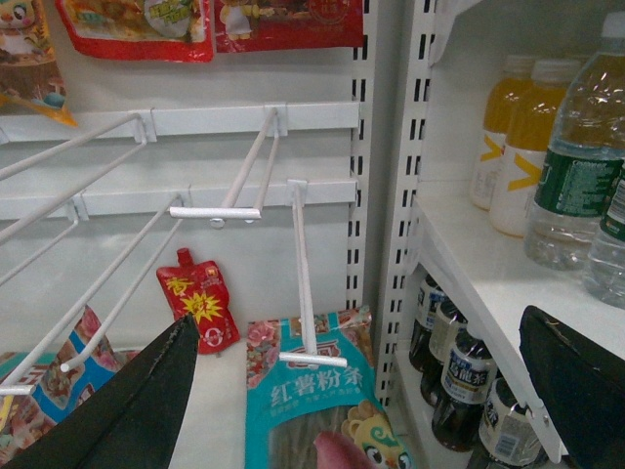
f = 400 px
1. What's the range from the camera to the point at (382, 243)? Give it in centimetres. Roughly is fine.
Approx. 63 centimetres
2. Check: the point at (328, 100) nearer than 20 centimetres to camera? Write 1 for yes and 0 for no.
0
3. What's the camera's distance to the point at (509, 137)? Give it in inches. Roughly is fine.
Approx. 16 inches
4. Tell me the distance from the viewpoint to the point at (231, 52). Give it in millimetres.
Approx. 402 millimetres
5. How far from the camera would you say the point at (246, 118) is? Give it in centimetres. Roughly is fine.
Approx. 46 centimetres
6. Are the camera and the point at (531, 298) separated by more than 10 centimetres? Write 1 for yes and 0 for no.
1
